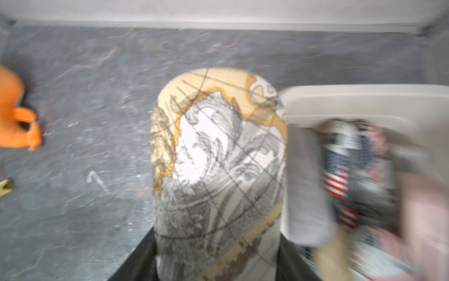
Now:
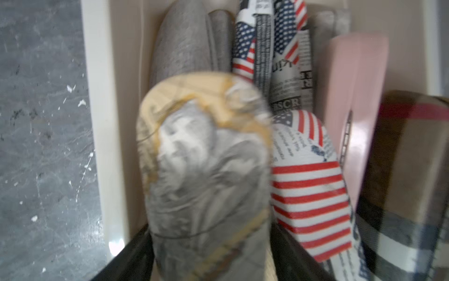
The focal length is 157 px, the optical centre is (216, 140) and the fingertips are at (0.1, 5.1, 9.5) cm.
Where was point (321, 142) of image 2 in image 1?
[403, 259]
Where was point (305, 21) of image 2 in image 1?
[388, 155]
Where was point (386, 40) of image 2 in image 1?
out of view
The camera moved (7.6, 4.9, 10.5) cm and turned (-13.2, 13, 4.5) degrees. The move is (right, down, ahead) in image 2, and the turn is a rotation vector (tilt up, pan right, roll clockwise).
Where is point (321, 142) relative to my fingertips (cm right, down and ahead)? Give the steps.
Match in image 1: (403, 259)
Lens distortion: small, but non-square pixels can throw off triangulation
Depth ≈ 9.2 cm
Right of the camera = (x - centre x) · depth / focal length = (321 - 216) · 9.2 / 157 = 6.2 cm
Down from the camera = (y - centre y) · depth / focal length = (142 - 140) · 9.2 / 157 = 0.1 cm
From the fingertips = (right, down, depth) - fingertips = (6.2, 0.1, 9.2) - (0.1, 5.1, 9.5) = (6.1, -5.0, -0.3) cm
Is that point where the fingertips would close? no
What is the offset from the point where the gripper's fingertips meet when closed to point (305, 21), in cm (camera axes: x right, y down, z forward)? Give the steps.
Match in image 1: (388, 155)
Lens distortion: small, but non-square pixels can throw off triangulation
Depth ≈ 14.4 cm
Right of the camera ≈ 8.2 cm
Down from the camera ≈ -10.2 cm
From the fingertips = (right, down, depth) - fingertips = (8.2, -10.2, 14.4) - (0.1, 5.1, 9.5) = (8.1, -15.3, 4.9) cm
Is that point where the fingertips would close? no
